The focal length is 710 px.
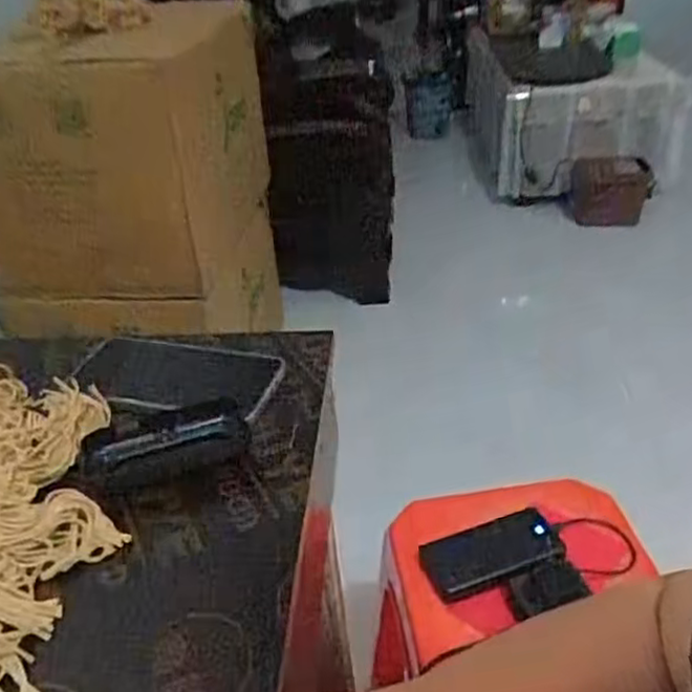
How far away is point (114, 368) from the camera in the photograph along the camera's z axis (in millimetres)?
560

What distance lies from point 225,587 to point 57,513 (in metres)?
0.114

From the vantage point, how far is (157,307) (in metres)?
1.409

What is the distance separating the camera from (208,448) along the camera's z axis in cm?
49.2

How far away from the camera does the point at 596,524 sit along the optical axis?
2.776 ft

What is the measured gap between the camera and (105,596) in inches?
15.89

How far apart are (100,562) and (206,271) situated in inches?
41.06

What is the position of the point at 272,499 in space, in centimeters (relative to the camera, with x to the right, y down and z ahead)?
(-4.8, 9.9, 45.7)

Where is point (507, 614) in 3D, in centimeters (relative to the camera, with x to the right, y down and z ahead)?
(17.6, 29.2, 76.8)

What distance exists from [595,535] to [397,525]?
0.236 metres

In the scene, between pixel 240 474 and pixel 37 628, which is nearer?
pixel 37 628

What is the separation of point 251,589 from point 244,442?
0.118 metres

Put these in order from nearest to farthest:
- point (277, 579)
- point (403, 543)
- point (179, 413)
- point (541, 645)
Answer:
point (541, 645) → point (277, 579) → point (179, 413) → point (403, 543)

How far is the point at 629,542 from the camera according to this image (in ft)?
2.694

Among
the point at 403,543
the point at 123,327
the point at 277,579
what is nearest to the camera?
the point at 277,579

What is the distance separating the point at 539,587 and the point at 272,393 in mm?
429

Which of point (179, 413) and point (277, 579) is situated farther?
point (179, 413)

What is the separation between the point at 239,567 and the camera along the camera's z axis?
0.417m

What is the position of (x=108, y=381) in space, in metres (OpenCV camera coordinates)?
(-0.186, 0.027, 0.552)

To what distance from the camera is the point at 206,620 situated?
384 mm

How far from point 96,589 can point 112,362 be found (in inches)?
8.11

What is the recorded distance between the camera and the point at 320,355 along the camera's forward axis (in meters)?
0.581
